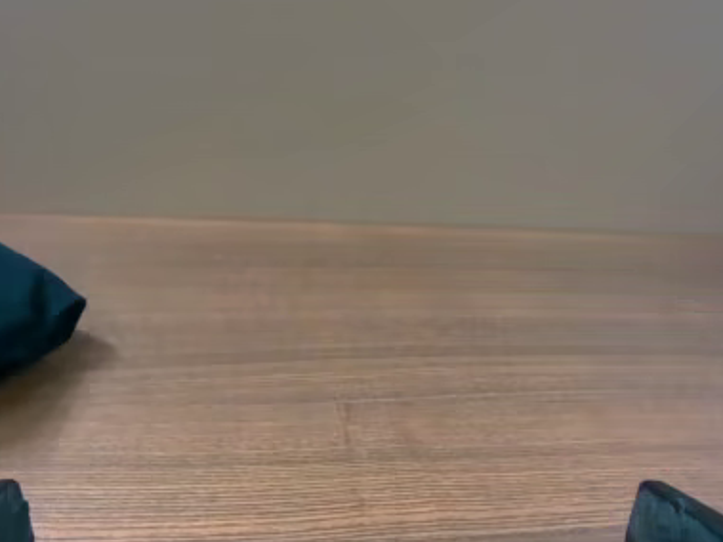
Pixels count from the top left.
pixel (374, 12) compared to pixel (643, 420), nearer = pixel (643, 420)
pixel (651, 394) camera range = 43 centimeters
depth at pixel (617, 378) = 44 centimeters
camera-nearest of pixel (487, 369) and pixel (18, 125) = pixel (487, 369)
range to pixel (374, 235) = 62 centimeters
